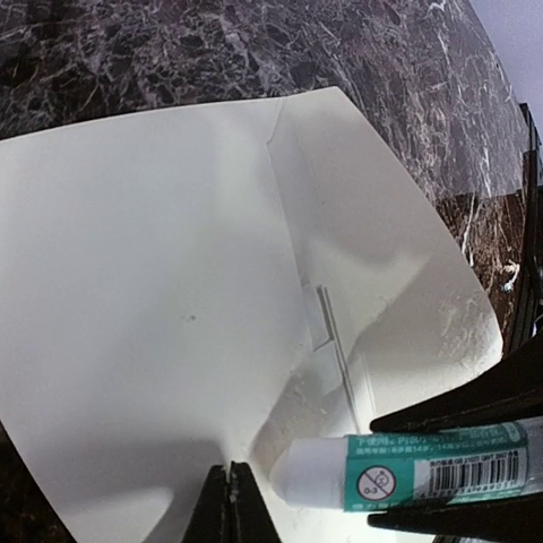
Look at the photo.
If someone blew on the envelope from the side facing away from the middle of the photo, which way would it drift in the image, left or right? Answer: right
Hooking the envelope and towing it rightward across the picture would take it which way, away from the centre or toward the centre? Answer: toward the centre
